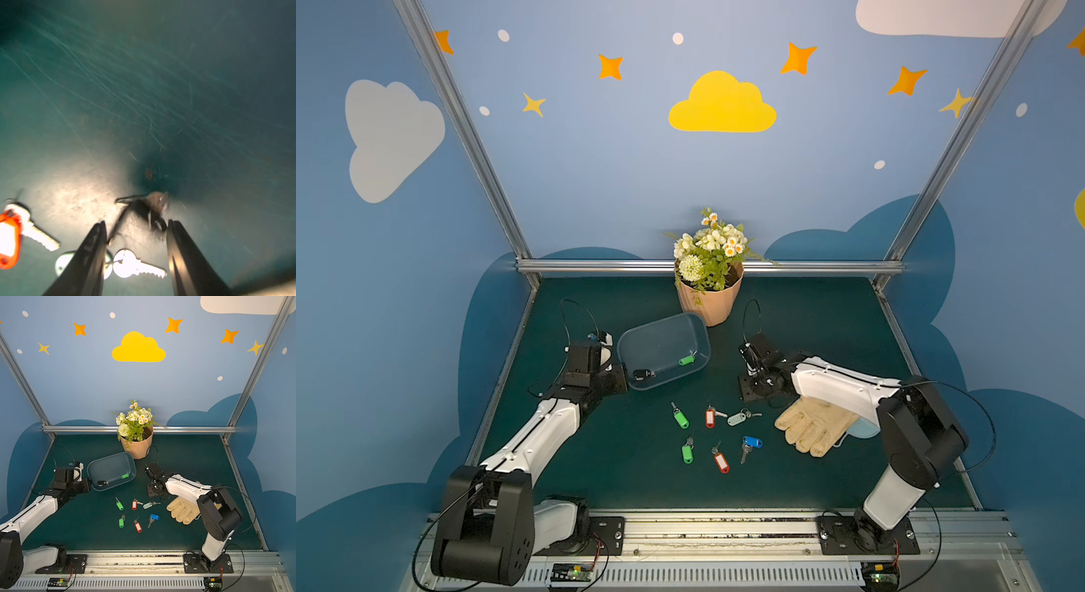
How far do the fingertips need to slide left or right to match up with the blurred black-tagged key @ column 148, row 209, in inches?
0.3 inches to the right
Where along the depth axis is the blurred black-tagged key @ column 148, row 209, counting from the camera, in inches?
4.9 inches
